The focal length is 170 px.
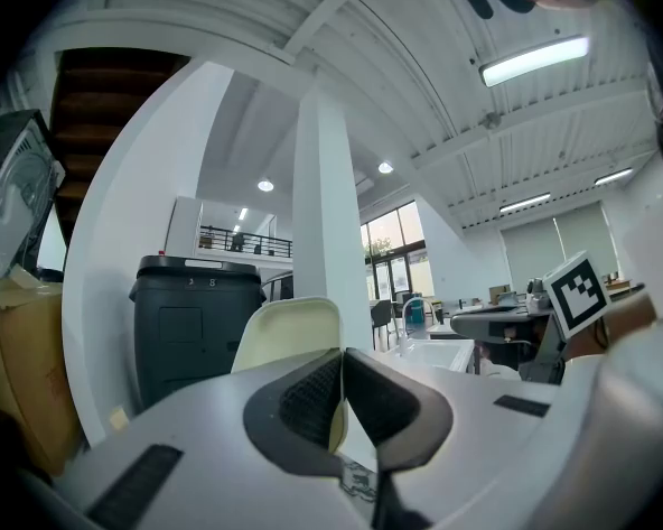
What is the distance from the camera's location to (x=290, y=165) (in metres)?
4.520

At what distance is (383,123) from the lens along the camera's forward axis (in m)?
1.362

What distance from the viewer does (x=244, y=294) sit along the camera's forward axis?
0.673 meters

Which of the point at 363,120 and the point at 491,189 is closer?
the point at 363,120

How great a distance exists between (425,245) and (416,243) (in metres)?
0.303

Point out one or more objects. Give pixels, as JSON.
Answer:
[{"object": "cup", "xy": [285, 333]}]

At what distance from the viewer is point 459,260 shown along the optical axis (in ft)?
13.184

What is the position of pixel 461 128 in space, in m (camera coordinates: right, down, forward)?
(1.468, -1.568, 1.288)

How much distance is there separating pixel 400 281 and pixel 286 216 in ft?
15.516

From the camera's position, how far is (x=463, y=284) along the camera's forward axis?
3.927m

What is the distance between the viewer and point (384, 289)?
5641 millimetres

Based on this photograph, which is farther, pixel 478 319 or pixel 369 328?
pixel 369 328

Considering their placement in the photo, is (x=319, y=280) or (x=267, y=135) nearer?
(x=319, y=280)

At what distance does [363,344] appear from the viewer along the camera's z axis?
58.0 cm

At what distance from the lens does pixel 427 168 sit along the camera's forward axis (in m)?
1.819

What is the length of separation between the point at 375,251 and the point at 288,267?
312.1 centimetres

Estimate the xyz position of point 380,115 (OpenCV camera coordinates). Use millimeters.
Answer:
(468, -1487, 1311)

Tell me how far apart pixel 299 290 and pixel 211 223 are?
605.0 centimetres
